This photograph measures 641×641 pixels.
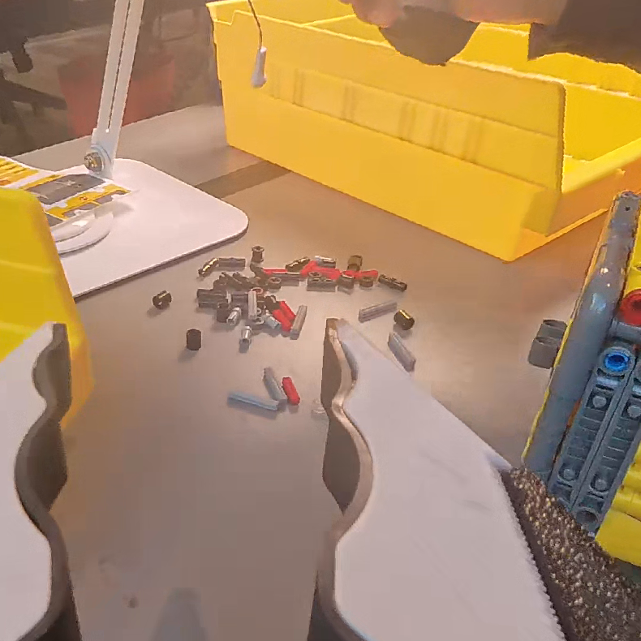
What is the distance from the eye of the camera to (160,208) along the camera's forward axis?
0.441 meters

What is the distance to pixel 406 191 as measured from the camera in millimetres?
448

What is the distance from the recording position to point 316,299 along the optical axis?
1.201 ft

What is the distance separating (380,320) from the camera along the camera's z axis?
1.168 ft

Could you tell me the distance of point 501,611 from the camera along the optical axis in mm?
74

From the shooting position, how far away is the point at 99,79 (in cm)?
239.6

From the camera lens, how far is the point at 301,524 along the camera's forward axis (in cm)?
23.5

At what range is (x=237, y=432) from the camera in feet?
0.892
